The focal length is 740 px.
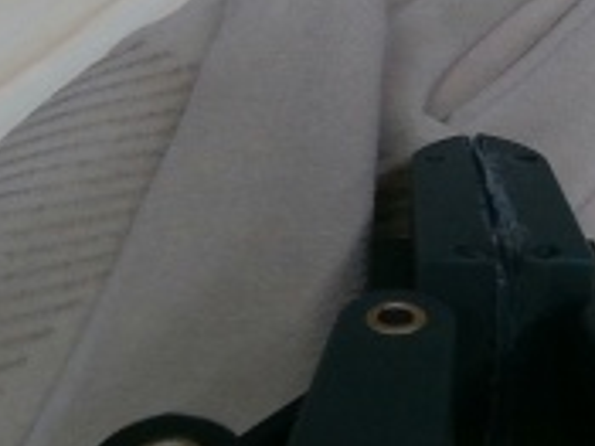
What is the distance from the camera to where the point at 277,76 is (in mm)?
106

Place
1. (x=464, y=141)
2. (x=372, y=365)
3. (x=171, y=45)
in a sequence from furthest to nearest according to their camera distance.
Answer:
(x=171, y=45), (x=464, y=141), (x=372, y=365)

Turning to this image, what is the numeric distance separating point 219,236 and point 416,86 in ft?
0.12

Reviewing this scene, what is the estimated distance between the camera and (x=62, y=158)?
0.352ft

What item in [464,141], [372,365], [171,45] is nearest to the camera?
[372,365]

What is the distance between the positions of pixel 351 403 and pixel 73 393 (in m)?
0.05

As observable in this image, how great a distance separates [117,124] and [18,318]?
29mm

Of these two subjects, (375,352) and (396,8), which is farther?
(396,8)

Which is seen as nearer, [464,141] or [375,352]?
[375,352]

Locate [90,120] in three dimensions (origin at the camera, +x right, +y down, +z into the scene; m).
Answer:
(-0.029, -0.015, 0.110)

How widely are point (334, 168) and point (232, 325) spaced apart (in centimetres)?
2.4

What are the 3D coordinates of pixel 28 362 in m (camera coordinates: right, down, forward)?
(-0.032, 0.017, 0.098)

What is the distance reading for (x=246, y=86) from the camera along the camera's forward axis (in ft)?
0.35

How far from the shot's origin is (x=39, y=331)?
0.327 ft

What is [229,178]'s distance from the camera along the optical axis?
100mm

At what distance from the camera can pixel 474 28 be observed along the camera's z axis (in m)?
0.12

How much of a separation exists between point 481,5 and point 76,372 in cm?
8.1

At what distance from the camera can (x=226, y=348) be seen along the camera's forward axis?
3.72 inches

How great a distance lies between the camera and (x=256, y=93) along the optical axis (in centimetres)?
10.5

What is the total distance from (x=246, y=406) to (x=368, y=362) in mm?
32

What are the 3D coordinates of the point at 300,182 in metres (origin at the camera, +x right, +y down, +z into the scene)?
(0.001, -0.006, 0.099)

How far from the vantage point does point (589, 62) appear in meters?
0.11

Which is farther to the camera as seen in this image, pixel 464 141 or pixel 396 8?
pixel 396 8
